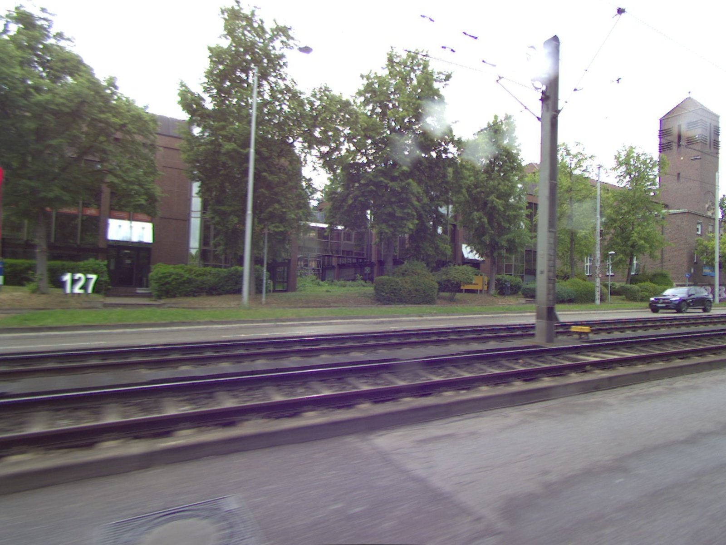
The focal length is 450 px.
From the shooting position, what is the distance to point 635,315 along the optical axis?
56.3 feet

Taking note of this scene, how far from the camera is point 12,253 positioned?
97.0ft

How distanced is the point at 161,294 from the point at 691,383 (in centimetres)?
2315

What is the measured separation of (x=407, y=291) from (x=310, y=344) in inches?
688

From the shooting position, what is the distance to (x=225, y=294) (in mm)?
23576

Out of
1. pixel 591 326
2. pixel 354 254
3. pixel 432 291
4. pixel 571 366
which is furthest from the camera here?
pixel 354 254

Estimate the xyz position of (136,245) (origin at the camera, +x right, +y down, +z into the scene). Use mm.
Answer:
(-14662, -1708, 29311)

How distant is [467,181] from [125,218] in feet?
74.0

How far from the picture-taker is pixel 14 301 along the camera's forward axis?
1868cm

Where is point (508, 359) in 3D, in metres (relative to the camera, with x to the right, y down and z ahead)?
(2.79, 1.60, 8.46)

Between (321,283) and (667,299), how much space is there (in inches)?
899

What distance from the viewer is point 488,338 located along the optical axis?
10.3m

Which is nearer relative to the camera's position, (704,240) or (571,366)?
(571,366)

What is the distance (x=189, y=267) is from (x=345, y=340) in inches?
841

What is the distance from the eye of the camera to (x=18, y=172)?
19.0 meters

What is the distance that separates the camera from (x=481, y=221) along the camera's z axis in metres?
30.4

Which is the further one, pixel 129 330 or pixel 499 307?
pixel 499 307

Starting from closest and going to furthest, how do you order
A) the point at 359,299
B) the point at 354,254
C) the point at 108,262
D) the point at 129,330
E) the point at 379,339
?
1. the point at 379,339
2. the point at 129,330
3. the point at 359,299
4. the point at 108,262
5. the point at 354,254

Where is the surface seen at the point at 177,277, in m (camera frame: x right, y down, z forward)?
(-9.76, 0.24, 23.83)

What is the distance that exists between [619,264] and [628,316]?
35389 millimetres

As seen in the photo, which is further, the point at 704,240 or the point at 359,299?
the point at 704,240

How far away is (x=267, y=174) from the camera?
21.7 m

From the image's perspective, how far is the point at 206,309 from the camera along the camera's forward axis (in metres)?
18.1
